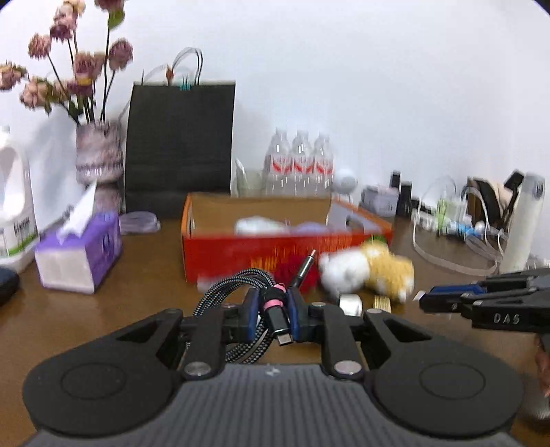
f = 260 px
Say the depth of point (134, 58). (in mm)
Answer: Around 507 millimeters
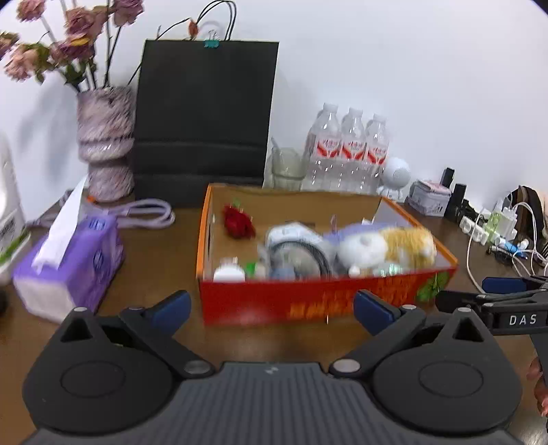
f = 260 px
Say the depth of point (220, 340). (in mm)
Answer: Around 237 millimeters
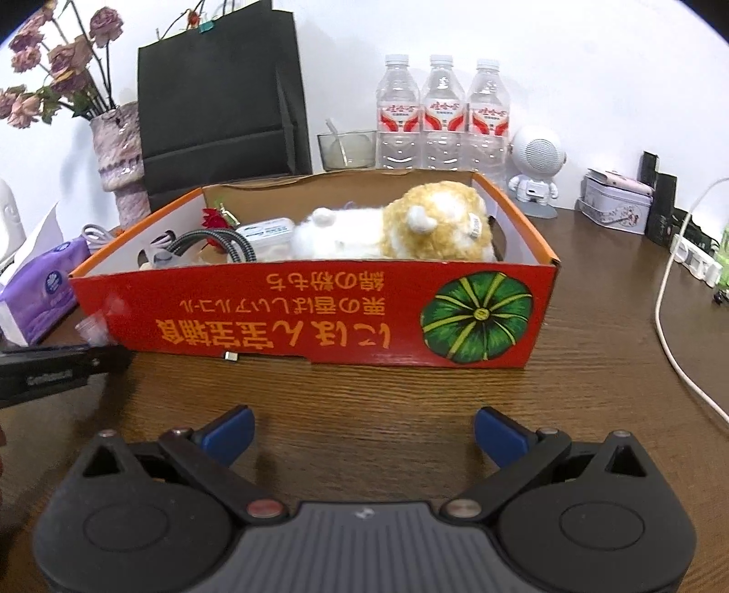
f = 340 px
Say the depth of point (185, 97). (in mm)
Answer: Around 350 millimeters
